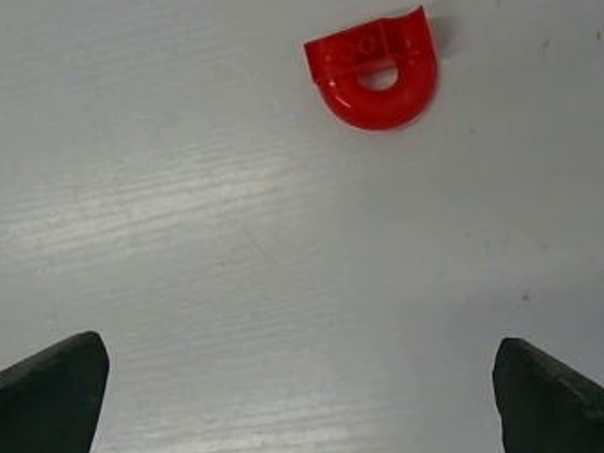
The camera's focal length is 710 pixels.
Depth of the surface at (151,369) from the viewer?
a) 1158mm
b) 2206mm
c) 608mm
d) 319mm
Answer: d
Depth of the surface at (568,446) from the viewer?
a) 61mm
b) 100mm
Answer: b
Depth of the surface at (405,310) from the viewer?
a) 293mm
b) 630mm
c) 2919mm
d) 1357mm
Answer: a
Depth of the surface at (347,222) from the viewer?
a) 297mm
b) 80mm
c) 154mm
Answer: a
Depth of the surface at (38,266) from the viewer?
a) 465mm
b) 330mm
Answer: b
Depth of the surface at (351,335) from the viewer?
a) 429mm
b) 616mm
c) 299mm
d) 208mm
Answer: c
